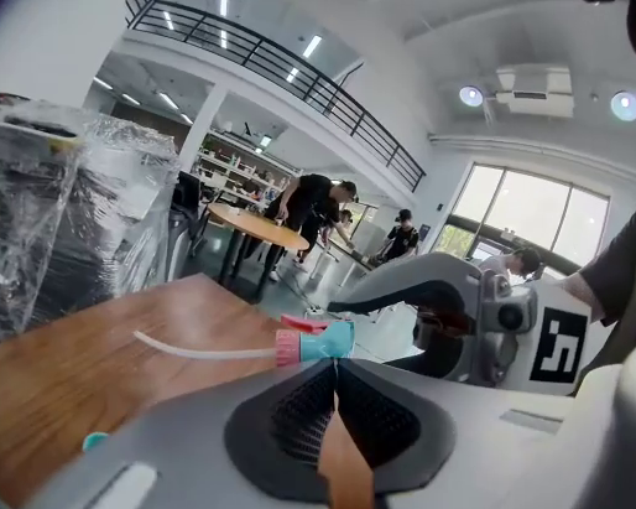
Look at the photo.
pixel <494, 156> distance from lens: 304 centimetres
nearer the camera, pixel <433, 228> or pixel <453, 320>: Pixel <453, 320>
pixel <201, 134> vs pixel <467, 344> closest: Pixel <467, 344>
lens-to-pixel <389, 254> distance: 270 centimetres
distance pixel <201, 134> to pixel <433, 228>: 513 centimetres
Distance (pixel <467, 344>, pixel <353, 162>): 414 centimetres
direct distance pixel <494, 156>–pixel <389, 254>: 383 centimetres
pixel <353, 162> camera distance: 368 centimetres
